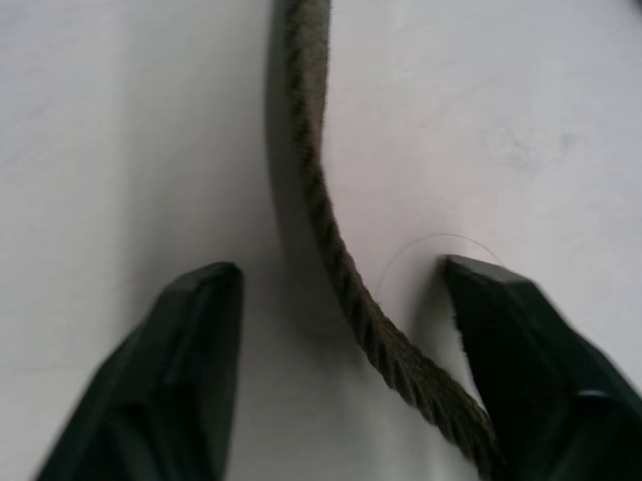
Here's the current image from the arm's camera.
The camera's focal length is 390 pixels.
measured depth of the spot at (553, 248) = 11 centimetres
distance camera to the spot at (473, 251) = 10 centimetres
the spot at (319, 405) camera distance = 9 centimetres
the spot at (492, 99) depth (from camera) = 11 centimetres
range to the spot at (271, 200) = 10 centimetres
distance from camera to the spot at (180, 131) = 10 centimetres
